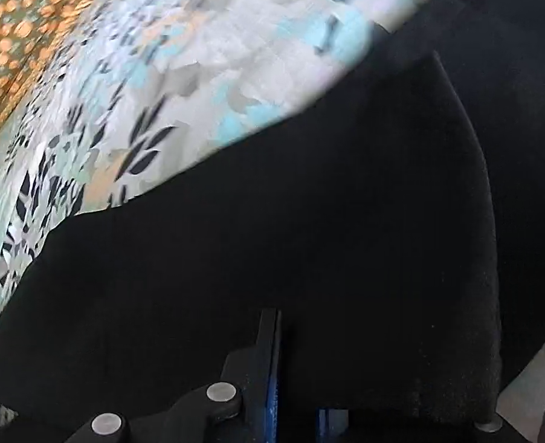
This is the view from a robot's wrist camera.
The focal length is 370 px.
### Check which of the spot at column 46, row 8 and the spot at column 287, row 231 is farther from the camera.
the spot at column 46, row 8

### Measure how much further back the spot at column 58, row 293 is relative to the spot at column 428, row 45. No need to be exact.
0.10 m

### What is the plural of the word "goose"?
geese

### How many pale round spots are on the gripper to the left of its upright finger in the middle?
two

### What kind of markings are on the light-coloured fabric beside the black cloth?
dark leaf-like marks

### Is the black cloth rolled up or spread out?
spread out

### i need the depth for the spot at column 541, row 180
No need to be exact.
0.10 m

